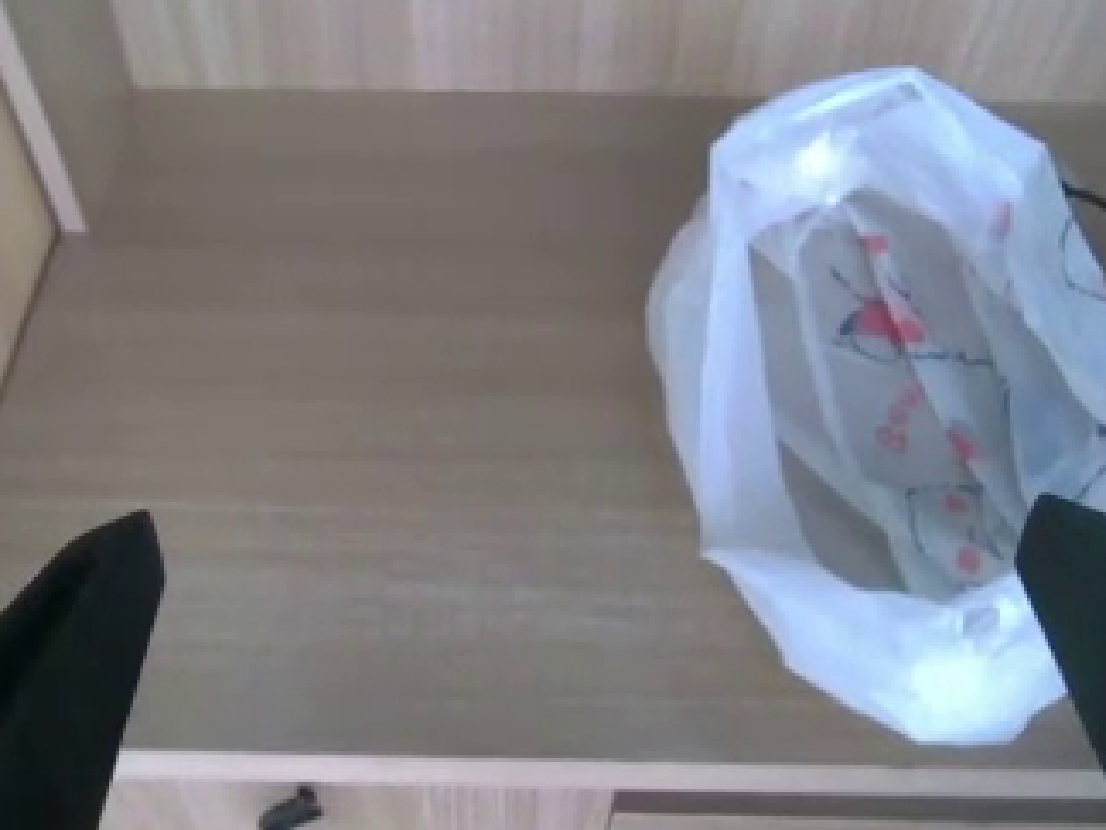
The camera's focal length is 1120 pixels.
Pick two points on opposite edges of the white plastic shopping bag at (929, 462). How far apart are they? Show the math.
Actual size ≈ 29.3 cm
Endpoints: (754, 112), (1051, 704)
Size in the image = √((1051 − 754)² + (704 − 112)²) = 662 px
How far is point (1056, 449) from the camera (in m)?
0.500
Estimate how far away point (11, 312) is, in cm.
58.0
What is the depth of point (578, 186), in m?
0.663
